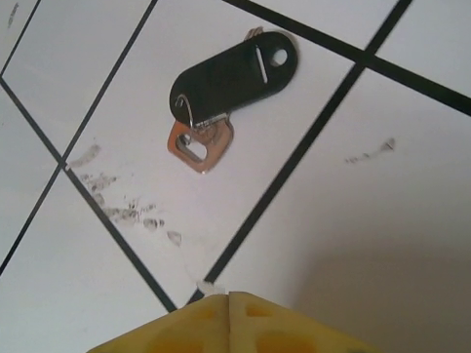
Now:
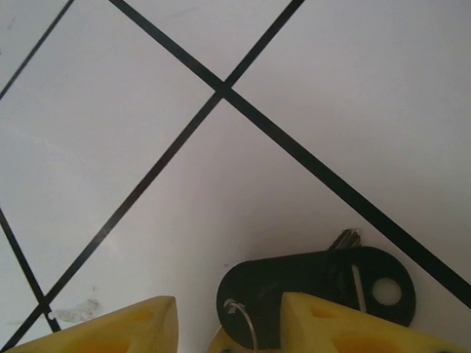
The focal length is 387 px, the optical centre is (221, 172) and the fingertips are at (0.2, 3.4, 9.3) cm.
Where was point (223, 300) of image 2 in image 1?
[175, 98]
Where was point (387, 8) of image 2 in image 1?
out of view
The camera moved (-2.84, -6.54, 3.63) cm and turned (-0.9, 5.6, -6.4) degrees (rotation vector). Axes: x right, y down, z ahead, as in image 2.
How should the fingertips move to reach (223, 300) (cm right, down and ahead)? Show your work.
Same point in image 1: (175, 98)
Lens distortion: small
Without the rotation = (175, 98) rotated by (0.9, -5.6, 6.4) degrees = (145, 84)
Shift in y = 84 − 300 = -216 px
Pixels from centre = 84 − 172 = -88 px
Depth = (focal length × move down − pixels from centre × move ahead) / shift = (387 × (-6.54) − (-88) × 3.63) / (-216) = (-2530.98 − (-319.44)) / (-216) = -2211.54 / (-216) = 10.2 cm
Right of the camera = (x − centre x) × depth / focal length = (223 − 221) × 10.2 / 387 = 0.1 cm
Down from the camera = (y − centre y) × depth / focal length = (300 − 172) × 10.2 / 387 = 3.4 cm
From the fingertips = (right, down, depth) − fingertips = (0.1, 3.4, 10.2) − (0.2, 3.4, 9.3) = (-0.1, 0.0, 0.9) cm
Between the fingers? maybe
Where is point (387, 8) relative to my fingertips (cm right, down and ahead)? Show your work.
Same point in image 1: out of view, so can't triangulate
Depth ≈ 10.8 cm
Right of the camera = (x − centre x) × depth / focal length = (387 − 221) × 10.8 / 387 = 4.6 cm
Down from the camera = (y − centre y) × depth / focal length = (8 − 172) × 10.8 / 387 = -4.6 cm
From the fingertips = (right, down, depth) − fingertips = (4.6, -4.6, 10.8) − (0.2, 3.4, 9.3) = (4.4, -8.0, 1.5) cm
Between the fingers? no
